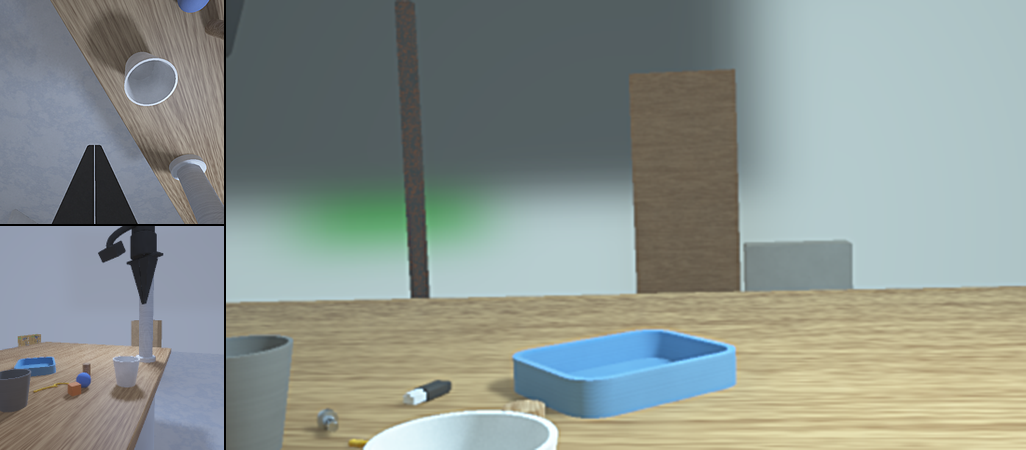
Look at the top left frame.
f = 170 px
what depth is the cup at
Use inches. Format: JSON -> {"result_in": 12.9}
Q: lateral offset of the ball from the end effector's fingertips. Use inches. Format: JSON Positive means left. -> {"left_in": -5.3}
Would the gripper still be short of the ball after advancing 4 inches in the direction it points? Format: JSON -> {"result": true}
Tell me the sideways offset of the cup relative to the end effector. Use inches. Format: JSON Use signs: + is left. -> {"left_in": -4.1}
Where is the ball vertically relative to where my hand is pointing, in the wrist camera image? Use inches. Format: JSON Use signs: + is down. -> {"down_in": -3.6}
